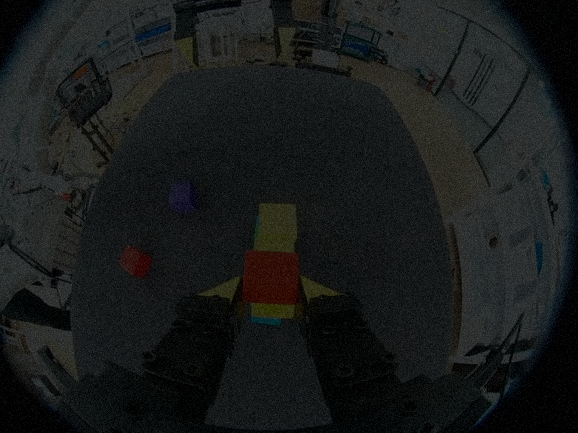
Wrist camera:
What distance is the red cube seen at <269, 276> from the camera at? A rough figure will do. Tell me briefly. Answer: About 102 millimetres.
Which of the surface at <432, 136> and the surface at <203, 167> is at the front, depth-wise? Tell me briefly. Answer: Pretty sure it's the surface at <203, 167>.
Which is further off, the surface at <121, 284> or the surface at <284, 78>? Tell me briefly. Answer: It would be the surface at <284, 78>.
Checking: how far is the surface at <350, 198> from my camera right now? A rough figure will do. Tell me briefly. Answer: Its depth is about 269 millimetres.
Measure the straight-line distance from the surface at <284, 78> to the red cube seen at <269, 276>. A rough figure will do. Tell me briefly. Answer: My estimate is 491 millimetres.
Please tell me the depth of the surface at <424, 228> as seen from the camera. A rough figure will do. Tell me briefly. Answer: 255 millimetres, roughly.
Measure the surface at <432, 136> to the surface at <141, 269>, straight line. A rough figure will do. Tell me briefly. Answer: Somewhere around 2728 millimetres.
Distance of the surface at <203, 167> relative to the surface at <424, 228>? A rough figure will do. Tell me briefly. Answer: It's about 381 millimetres.
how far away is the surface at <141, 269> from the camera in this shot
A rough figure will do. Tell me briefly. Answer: About 192 millimetres.
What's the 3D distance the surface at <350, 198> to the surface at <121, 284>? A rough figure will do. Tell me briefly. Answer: Estimated: 361 millimetres.
